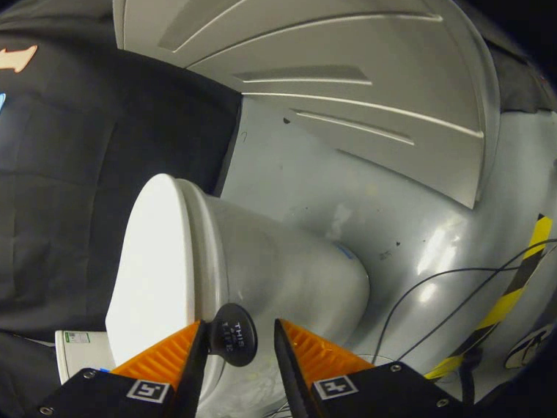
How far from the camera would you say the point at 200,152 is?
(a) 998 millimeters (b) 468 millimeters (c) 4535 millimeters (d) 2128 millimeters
a
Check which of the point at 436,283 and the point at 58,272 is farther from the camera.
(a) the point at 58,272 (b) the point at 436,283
a
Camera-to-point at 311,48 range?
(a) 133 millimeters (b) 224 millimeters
a
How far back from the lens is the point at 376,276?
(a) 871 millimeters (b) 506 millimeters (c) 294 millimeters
b
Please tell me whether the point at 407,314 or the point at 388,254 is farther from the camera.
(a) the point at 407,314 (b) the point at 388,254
b
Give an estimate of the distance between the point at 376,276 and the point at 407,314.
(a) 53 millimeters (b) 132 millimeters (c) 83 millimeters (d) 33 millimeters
b
